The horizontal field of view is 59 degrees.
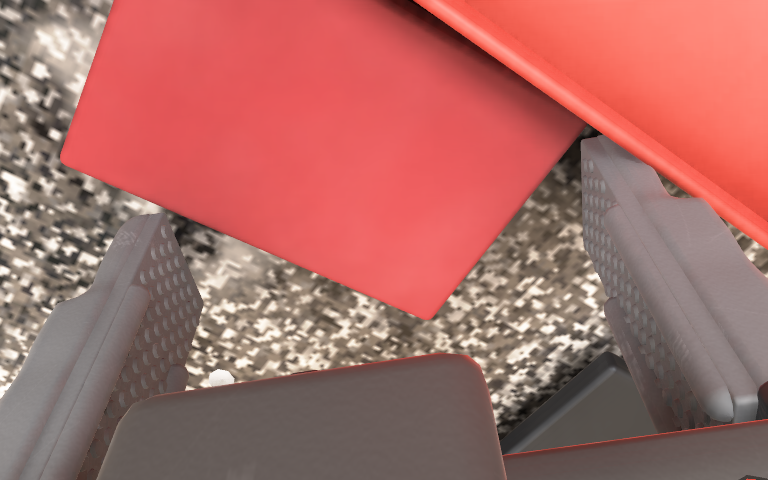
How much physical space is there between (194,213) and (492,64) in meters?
0.073

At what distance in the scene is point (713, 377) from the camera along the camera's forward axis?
0.089 m

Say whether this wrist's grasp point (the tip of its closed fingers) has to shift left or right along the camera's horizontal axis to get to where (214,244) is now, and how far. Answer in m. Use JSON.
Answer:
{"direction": "left", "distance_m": 0.042}

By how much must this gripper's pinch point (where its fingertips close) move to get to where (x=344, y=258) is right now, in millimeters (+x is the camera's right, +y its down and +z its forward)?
(-8, 7, 3)

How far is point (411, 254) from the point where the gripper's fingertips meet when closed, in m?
0.011

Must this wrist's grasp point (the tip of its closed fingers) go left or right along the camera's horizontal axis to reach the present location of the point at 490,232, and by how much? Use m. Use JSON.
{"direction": "right", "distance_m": 0.026}

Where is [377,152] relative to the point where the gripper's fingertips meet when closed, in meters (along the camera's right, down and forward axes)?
(0.000, -0.016, -0.013)

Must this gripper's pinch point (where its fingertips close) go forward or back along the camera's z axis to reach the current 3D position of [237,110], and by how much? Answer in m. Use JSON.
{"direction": "back", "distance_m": 0.019}

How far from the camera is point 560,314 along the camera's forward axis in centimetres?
18.8

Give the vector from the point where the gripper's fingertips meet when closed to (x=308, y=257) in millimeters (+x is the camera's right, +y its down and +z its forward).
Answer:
(-17, 7, 3)

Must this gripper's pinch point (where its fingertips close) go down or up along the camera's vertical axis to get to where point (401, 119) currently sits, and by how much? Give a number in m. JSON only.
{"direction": "up", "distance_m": 0.022}

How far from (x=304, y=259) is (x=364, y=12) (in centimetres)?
6.0

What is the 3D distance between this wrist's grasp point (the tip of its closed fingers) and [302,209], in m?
0.018

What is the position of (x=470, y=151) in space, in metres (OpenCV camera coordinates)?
(0.019, -0.019, 0.146)

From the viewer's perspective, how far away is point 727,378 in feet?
0.287

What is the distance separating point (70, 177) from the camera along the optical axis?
15.9cm

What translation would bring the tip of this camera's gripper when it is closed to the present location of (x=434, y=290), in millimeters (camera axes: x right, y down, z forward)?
(14, 16, 9)

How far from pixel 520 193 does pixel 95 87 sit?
92 millimetres

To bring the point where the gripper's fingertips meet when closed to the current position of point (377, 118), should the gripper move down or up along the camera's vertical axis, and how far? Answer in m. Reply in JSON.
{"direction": "up", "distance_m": 0.022}

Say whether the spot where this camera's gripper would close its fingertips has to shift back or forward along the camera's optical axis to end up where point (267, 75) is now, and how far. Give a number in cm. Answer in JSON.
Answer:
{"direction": "back", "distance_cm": 2.3}
